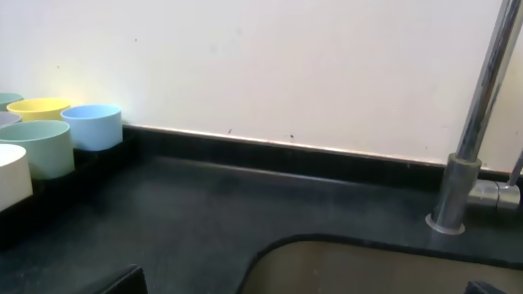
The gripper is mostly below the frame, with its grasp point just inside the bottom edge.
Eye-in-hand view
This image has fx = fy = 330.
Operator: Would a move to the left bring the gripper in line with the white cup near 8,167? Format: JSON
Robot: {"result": true}
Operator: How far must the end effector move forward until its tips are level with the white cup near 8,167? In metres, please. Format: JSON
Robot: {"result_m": 0.204}
